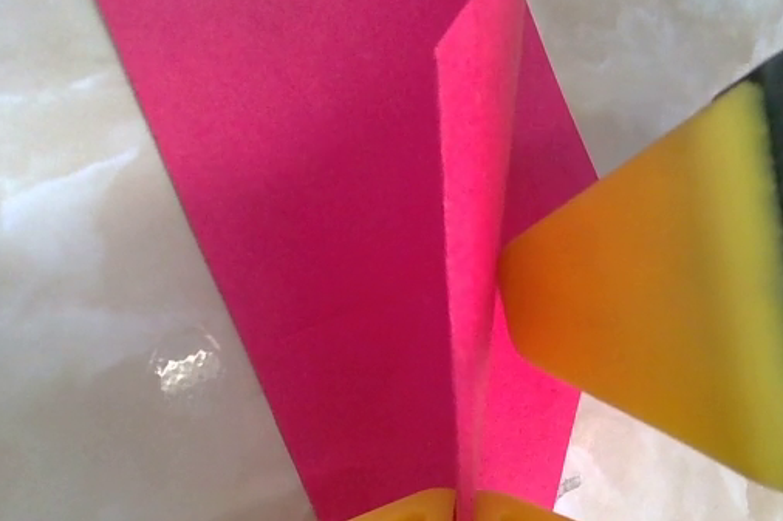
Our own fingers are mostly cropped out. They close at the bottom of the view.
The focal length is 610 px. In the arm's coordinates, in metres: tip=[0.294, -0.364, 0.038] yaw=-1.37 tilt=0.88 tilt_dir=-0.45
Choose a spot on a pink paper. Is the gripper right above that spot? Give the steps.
Pink paper: at (307, 95)
Going straight down, the gripper lands at: (395, 504)
Gap right in the picture ≈ -0.022 m
Gap up in the picture ≈ 0.074 m
Picture right, in the arm's axes = (cos(yaw), sin(yaw)) = (cos(-1.37), sin(-1.37)) = (0.199, -0.980)
Picture up, in the arm's axes = (-sin(yaw), cos(yaw)) = (0.980, 0.199)
Move = gap right × picture right + gap up × picture up = -0.022 × (0.199, -0.980) + 0.074 × (0.980, 0.199) = (0.068, 0.036) m
New position = tip + move = (0.294, -0.364) + (0.068, 0.036) = (0.362, -0.328) m
Length of the move = √(0.068² + 0.036²) = 0.077 m
Lined up (within 0.02 m)? 0.077 ≥ 0.02, so no
